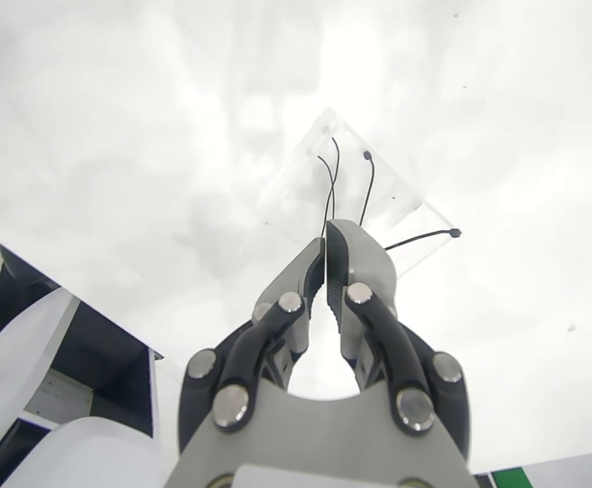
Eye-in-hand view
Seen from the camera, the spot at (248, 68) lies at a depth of 13 cm.
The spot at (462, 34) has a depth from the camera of 11 cm.
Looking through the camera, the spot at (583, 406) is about 31 cm away.
